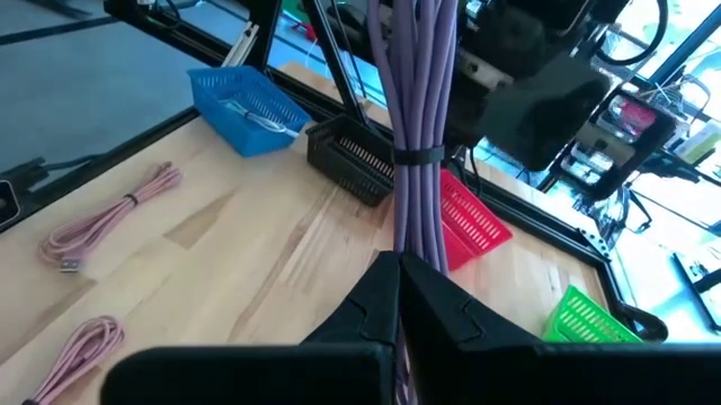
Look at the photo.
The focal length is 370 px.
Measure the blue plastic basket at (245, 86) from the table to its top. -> 47 mm
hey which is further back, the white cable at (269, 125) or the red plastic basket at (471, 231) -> the red plastic basket
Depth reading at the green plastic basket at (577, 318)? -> 510 mm
